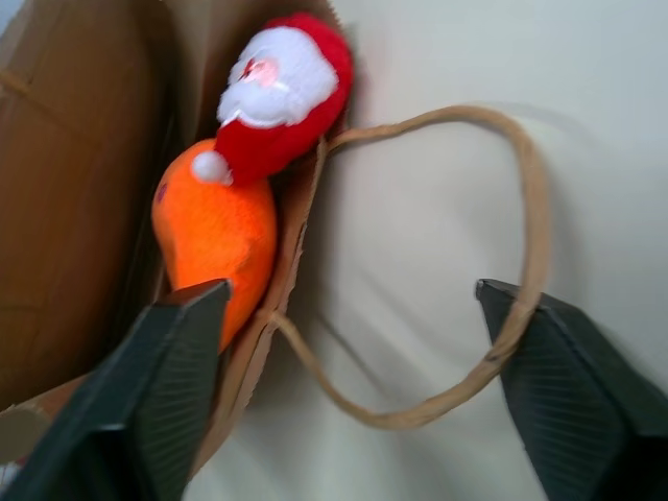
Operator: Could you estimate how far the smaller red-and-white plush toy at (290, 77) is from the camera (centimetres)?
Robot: About 14.5 cm
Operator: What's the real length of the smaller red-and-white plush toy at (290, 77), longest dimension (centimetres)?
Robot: About 6.9 cm
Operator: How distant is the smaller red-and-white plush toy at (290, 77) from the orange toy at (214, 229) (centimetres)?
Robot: About 6.0 cm
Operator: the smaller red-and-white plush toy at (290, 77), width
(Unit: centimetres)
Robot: About 3.9 cm
